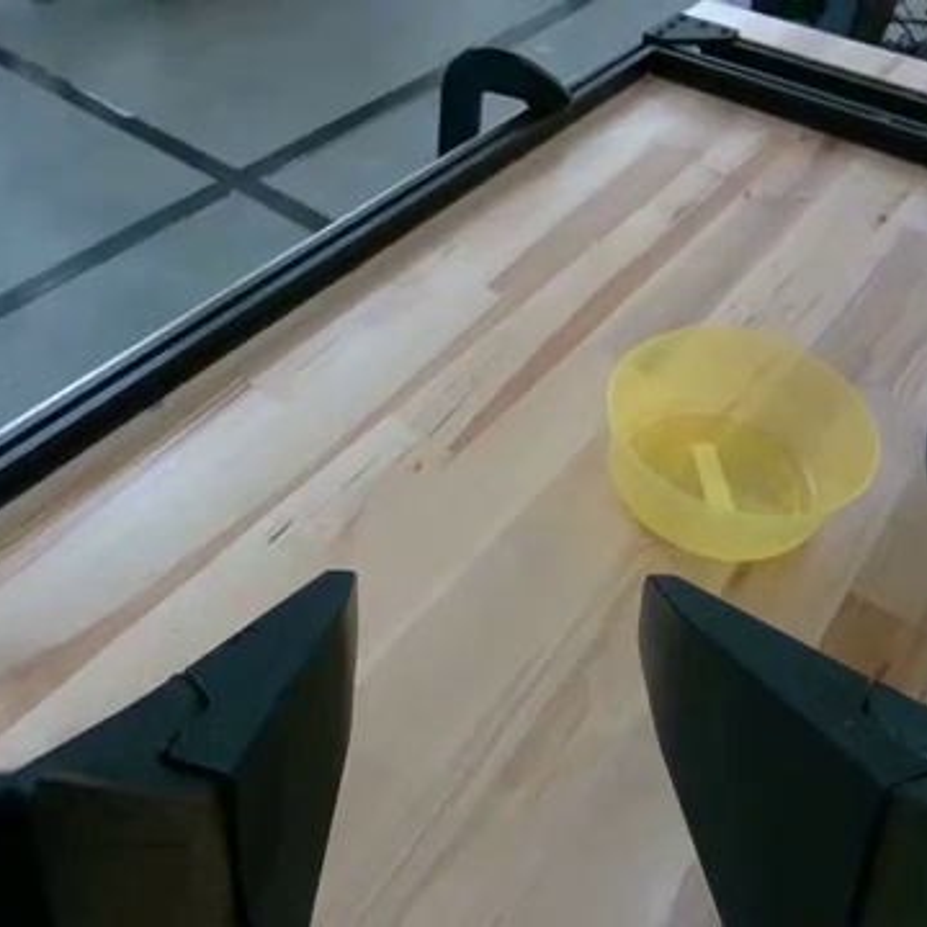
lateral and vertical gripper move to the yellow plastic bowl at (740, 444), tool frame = 13.8 centimeters to the right; 7.3 centimeters down
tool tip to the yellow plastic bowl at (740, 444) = 33.4 centimeters
